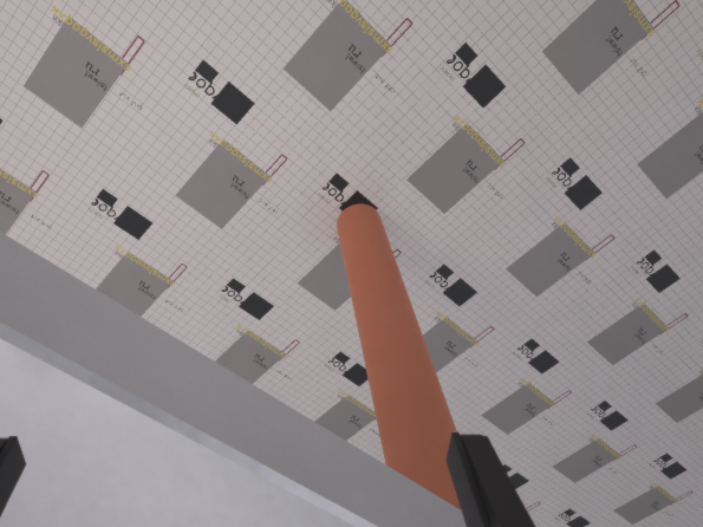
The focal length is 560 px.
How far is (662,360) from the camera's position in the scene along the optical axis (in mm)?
1437

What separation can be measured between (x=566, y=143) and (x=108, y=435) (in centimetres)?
110.1

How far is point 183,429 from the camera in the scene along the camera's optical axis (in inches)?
5.20

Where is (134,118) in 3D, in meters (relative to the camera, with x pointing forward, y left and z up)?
(0.958, 0.388, 0.258)

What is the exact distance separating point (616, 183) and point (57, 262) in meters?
1.131

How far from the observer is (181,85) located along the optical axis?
94.0 centimetres

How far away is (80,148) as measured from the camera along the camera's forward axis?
97.3 cm

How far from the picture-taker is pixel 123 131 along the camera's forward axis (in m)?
0.968

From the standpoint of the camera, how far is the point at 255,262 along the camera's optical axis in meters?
1.149

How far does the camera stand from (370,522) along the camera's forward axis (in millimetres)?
162

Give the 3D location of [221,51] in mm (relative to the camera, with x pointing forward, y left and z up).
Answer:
(919, 220, 357)

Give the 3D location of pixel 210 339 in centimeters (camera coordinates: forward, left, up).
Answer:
(124.2, 32.0, -17.3)

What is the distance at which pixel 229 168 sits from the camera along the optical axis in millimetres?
1031

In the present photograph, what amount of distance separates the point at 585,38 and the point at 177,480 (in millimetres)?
1055

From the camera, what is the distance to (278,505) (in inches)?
5.91

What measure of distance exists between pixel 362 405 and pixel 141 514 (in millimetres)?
1297
